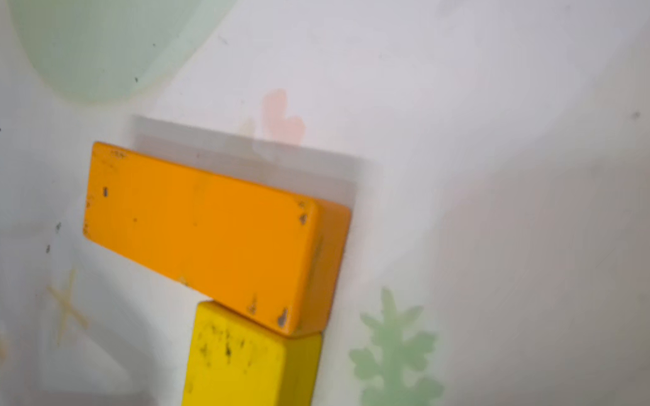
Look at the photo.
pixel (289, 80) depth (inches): 4
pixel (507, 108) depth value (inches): 3
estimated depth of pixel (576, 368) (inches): 3
